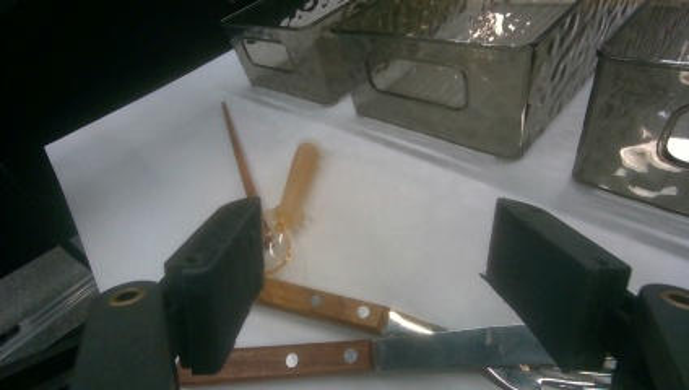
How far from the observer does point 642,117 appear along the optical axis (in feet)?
0.515

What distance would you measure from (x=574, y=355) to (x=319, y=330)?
130 millimetres

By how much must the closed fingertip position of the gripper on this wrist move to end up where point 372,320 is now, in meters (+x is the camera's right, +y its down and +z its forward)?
(0.004, 0.051, 0.050)

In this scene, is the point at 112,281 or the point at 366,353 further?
the point at 112,281

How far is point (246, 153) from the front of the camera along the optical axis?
0.321 meters

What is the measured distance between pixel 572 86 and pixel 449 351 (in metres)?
0.210

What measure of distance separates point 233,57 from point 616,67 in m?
0.486

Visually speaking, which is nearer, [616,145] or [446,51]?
[616,145]

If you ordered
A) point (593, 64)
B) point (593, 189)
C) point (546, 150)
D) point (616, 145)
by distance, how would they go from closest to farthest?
point (616, 145)
point (593, 189)
point (546, 150)
point (593, 64)

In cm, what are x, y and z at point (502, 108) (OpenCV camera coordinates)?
(9.3, -5.1, 20.6)

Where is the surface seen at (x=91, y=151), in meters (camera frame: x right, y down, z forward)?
(-0.293, -0.050, 0.407)

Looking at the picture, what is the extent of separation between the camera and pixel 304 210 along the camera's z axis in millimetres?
247

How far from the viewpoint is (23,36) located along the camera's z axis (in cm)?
91.3

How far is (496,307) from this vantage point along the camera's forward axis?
0.166 metres

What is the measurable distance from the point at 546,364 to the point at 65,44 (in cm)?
123.2

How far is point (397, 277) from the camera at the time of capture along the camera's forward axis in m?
0.191

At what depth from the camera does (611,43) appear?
0.162 meters

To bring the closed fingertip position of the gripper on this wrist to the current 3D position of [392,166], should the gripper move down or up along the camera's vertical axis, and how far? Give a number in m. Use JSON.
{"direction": "up", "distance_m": 0.027}

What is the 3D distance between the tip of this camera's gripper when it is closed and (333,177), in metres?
0.154

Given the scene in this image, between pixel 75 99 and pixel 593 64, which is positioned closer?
pixel 593 64

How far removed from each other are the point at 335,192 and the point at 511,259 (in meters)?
0.172

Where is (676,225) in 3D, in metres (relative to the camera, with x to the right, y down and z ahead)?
(0.163, 0.015, 0.172)

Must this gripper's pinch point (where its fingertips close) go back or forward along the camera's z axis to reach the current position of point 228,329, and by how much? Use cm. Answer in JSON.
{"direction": "back", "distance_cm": 3.8}

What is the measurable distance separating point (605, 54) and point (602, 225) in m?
0.085

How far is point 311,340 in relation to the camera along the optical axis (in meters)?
0.177

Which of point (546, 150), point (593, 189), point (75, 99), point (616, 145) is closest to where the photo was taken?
point (616, 145)

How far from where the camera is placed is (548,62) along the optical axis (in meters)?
0.200
